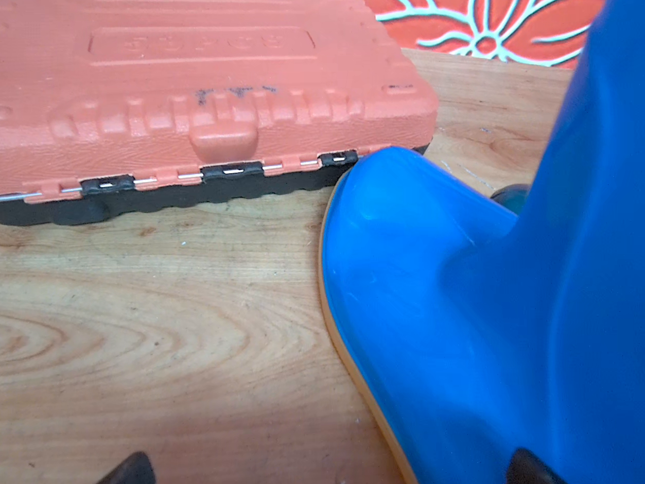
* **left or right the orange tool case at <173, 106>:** Left
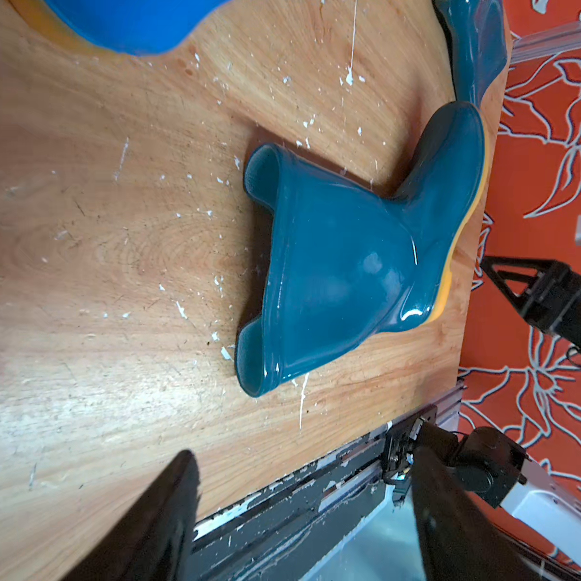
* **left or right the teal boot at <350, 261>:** Right
